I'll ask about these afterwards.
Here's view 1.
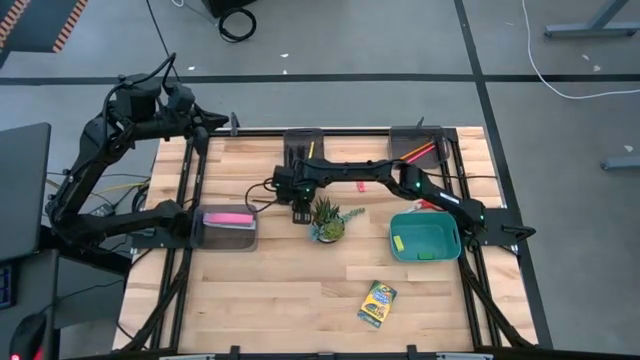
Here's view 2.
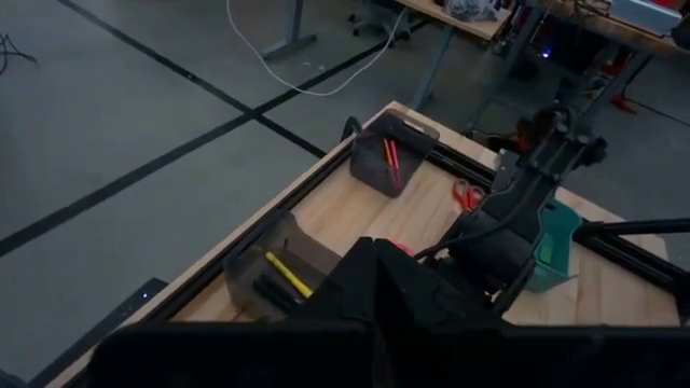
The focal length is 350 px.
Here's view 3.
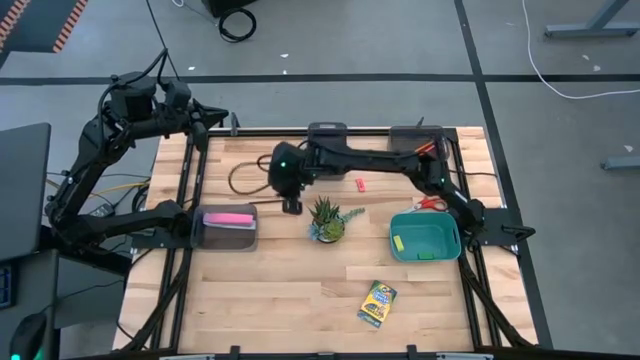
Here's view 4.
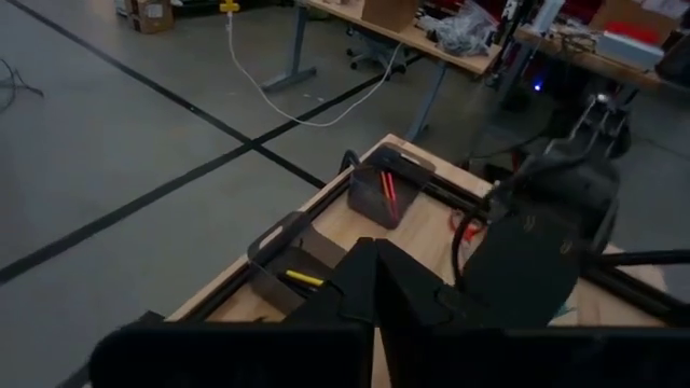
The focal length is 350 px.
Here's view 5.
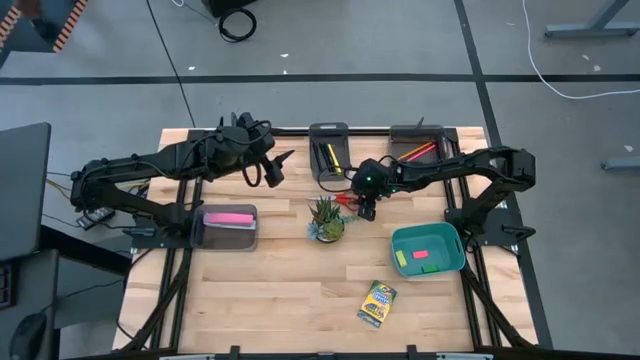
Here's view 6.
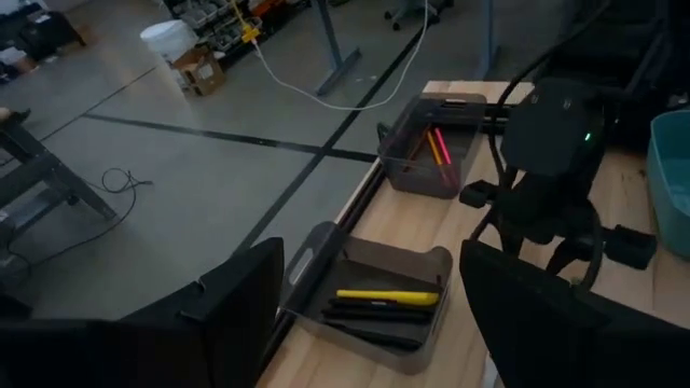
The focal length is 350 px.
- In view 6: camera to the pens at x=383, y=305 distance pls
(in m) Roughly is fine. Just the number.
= 0.5
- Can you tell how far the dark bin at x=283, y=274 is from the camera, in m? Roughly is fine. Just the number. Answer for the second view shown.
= 0.5
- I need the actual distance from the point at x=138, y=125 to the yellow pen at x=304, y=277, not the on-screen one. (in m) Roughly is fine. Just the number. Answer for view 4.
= 2.0
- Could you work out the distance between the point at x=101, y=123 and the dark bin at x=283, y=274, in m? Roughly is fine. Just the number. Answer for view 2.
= 1.9
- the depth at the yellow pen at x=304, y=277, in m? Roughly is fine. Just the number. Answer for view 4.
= 0.6
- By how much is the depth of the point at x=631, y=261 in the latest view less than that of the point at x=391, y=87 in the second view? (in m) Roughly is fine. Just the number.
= 2.5
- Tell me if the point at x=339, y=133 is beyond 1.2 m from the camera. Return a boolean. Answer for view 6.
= true
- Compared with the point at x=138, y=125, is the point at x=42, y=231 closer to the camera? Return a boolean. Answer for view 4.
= true
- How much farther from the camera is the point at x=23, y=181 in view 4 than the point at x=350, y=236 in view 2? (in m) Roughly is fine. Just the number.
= 1.0
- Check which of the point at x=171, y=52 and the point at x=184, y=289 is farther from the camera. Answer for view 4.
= point at x=171, y=52
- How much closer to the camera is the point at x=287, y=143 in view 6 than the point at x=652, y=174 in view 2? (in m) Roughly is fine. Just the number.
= 0.4
